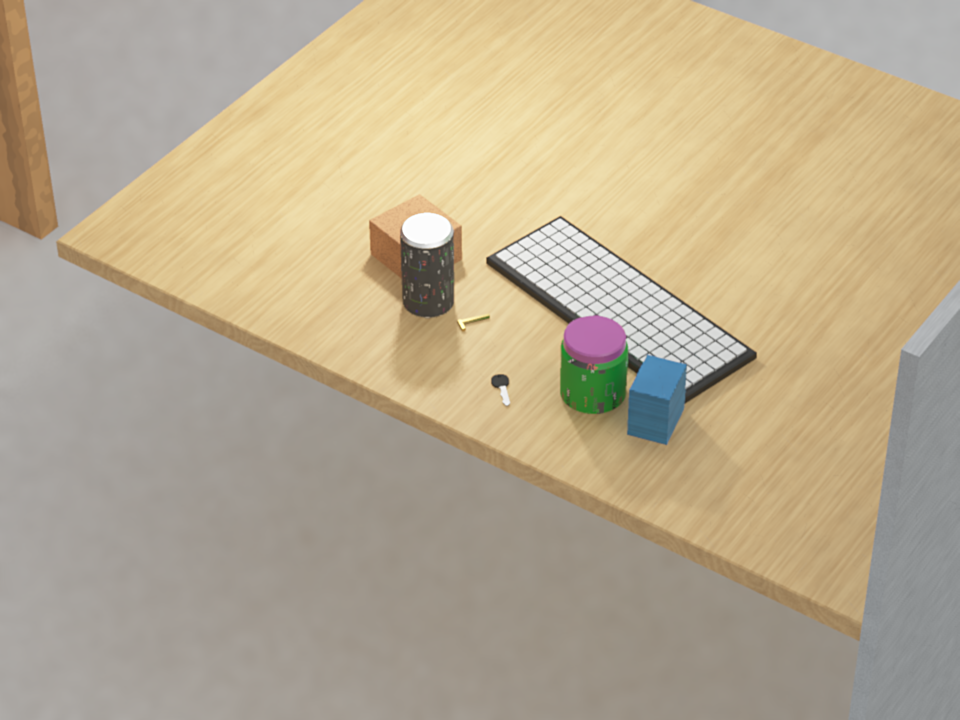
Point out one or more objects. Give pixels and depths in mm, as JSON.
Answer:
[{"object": "can", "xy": [427, 265], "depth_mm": 3092}, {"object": "jar", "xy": [593, 365], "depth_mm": 2968}]

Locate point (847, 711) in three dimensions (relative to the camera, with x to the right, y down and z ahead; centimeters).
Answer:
(54.3, 52.0, 371.6)

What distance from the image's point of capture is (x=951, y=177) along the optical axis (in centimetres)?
336.1

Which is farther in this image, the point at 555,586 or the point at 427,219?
the point at 555,586

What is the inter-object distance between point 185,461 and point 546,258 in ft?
3.63

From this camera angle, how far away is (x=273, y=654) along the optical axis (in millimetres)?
3806

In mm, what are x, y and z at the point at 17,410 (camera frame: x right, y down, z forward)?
(-775, 85, 4210)

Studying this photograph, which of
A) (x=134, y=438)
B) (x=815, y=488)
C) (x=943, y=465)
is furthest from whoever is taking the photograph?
(x=134, y=438)

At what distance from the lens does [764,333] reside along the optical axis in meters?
3.13

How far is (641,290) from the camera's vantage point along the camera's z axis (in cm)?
316.6

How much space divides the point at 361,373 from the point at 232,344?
1.28 m

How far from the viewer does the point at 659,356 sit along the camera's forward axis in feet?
10.09

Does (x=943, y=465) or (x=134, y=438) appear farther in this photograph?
(x=134, y=438)

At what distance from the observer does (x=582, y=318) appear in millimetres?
3006

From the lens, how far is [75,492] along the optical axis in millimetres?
4065

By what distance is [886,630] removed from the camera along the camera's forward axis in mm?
2773

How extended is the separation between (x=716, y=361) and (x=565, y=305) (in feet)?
0.69

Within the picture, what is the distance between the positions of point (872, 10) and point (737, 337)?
211.1cm
